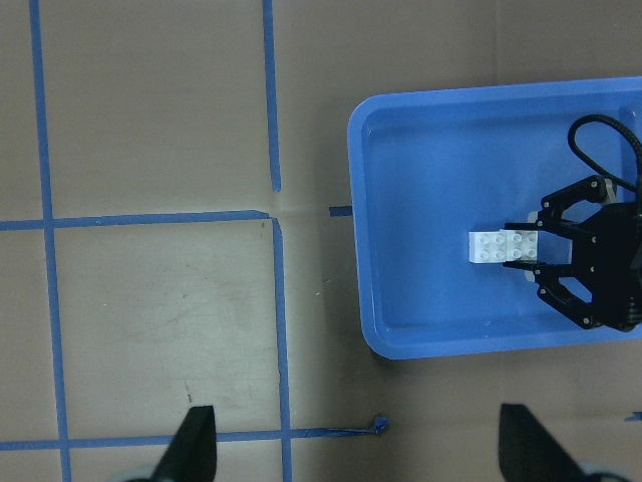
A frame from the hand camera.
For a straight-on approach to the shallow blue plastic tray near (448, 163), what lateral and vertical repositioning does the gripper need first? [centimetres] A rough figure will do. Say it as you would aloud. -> right by twelve centimetres, then up by ten centimetres
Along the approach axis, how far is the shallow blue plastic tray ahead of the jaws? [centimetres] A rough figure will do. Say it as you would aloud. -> thirty-five centimetres
